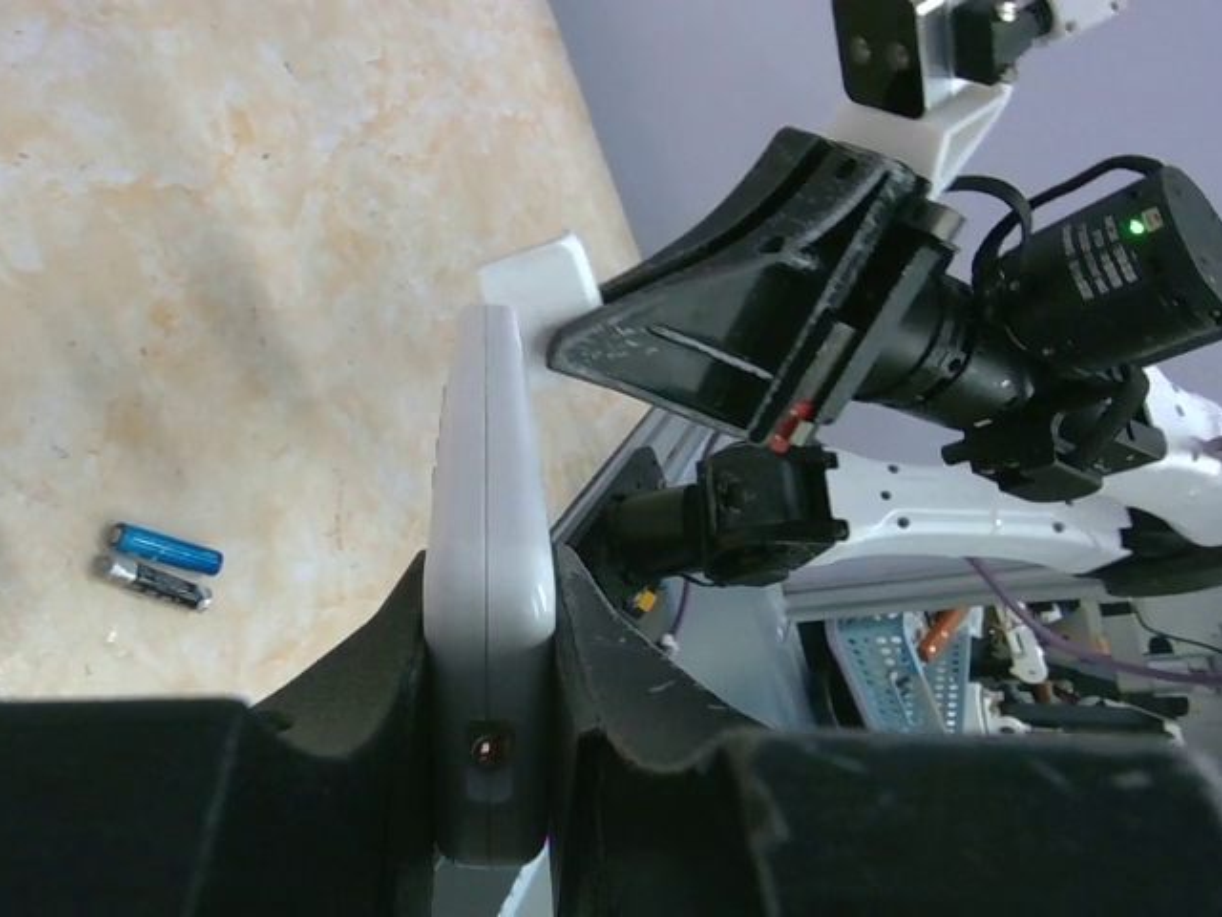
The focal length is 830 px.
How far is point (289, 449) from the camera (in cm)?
37.0
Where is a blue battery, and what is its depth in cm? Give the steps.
Pixel: (138, 543)
Opposite edges: (112, 534), (220, 565)
Apparent size = √((220 − 112)² + (565 − 534)²) = 112 px
Actual size ≈ 4.1 cm
Depth = focal length × actual size / apparent size = 830 × 4.1 / 112 = 30.4 cm
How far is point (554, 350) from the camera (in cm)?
26.5
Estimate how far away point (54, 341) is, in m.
0.290
